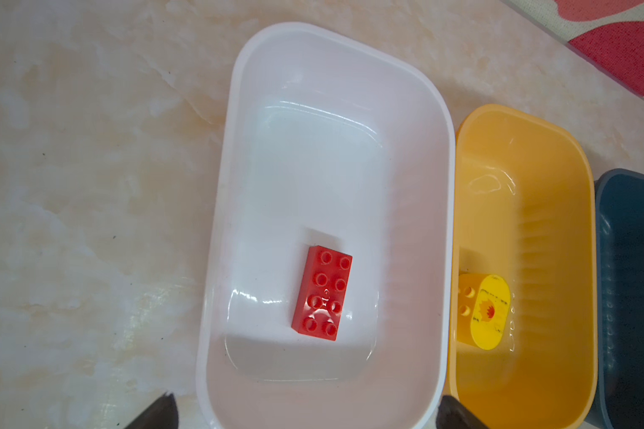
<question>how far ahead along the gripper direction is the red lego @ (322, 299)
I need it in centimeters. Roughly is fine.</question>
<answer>11cm</answer>
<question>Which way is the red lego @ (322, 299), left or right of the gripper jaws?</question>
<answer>right</answer>
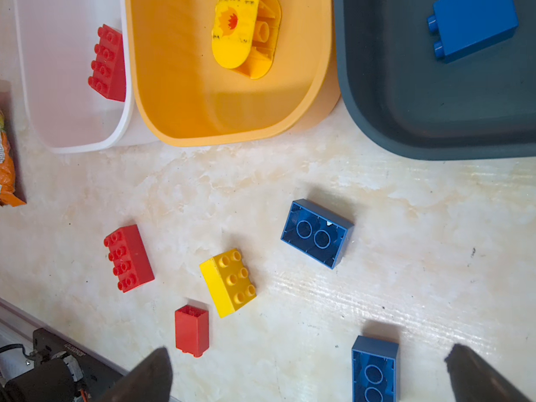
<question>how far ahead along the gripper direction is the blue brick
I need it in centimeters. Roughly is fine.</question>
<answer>13cm</answer>
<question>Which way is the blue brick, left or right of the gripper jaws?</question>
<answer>right</answer>
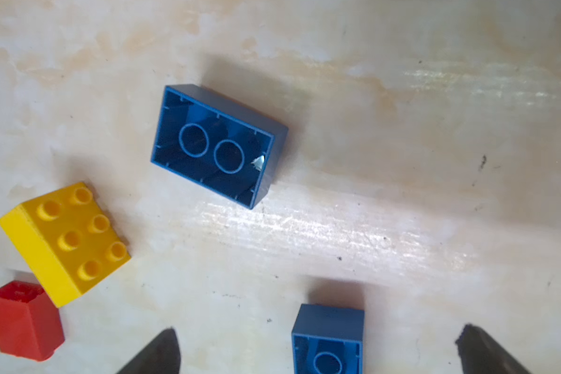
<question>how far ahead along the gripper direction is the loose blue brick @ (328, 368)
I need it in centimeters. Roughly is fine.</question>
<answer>3cm</answer>
